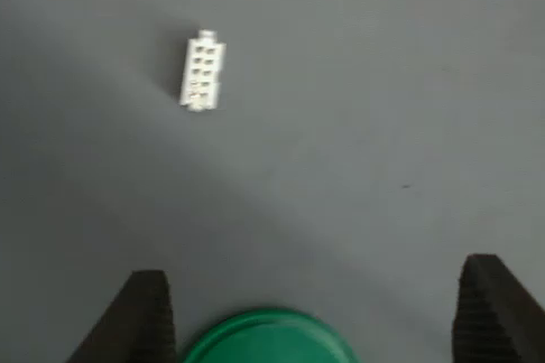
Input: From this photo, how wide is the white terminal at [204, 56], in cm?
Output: 1.2
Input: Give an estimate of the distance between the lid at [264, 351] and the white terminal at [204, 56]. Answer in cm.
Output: 13.0
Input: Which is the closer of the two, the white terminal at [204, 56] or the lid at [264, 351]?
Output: white terminal
